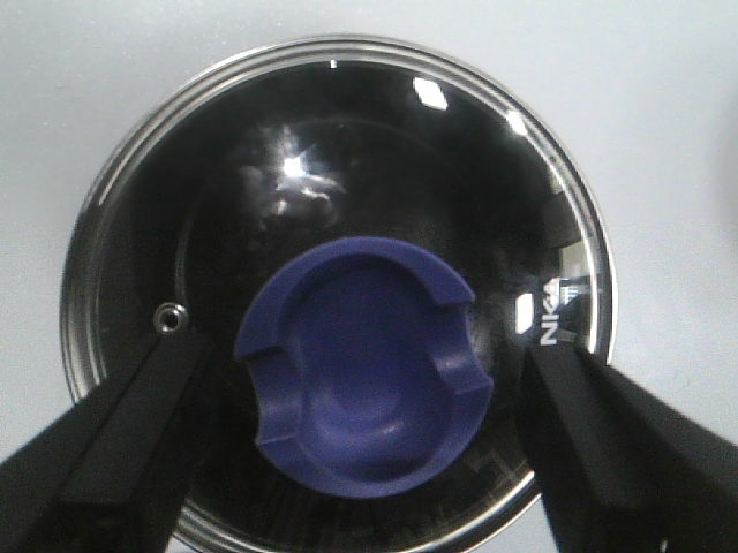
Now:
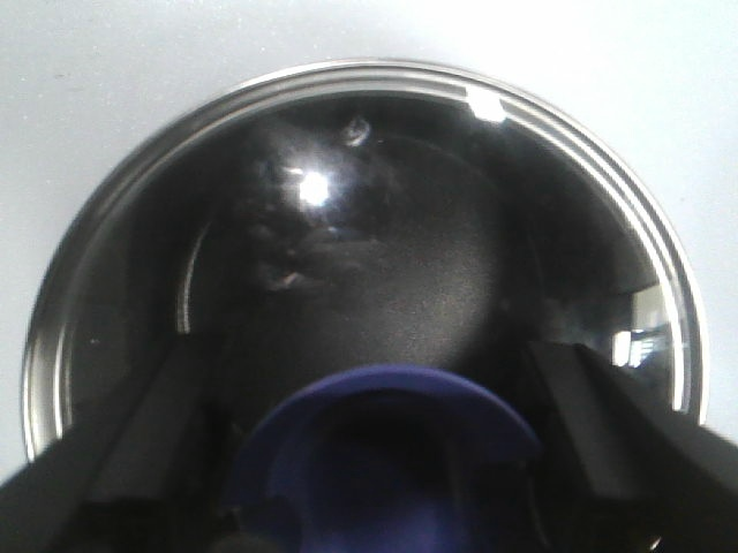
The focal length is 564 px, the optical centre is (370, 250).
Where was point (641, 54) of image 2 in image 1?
[548, 48]
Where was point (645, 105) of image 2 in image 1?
[555, 88]
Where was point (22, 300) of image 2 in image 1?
[42, 289]
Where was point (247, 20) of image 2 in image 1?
[224, 39]
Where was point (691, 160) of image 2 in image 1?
[598, 131]
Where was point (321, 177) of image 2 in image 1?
[295, 161]
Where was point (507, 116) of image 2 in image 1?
[437, 91]
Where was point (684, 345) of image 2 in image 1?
[594, 262]
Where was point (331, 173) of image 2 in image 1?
[303, 156]
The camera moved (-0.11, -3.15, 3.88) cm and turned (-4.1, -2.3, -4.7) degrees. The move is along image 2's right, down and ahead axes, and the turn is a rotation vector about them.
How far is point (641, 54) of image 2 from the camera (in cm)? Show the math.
Match in image 1: (548, 48)
Lens distortion: small
Corrected for the turn = (548, 48) rotated by (4.1, 2.3, 4.7) degrees = (597, 15)
Disparity in x = 597 - 641 = -44 px
Pixels from centre = 597 - 370 = 227 px
Depth = (focal length * move right - pixels from centre * move ahead) / disparity = (564 * (-0.11) - 227 * 3.88) / (-44) = (-62.04 - 880.76) / (-44) = -942.8 / (-44) = 21.4 cm
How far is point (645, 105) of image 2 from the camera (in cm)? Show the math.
Match in image 1: (555, 88)
Lens distortion: small
Corrected for the turn = (555, 88) rotated by (4.1, 2.3, 4.7) degrees = (600, 58)
Disparity in y = 58 - 105 = -47 px
Pixels from centre = 58 - 250 = -192 px
Depth = (focal length * move down - pixels from centre * move ahead) / disparity = (564 * (-3.15) - (-192) * 3.88) / (-47) = (-1776.6 - (-744.96)) / (-47) = -1031.64 / (-47) = 21.9 cm
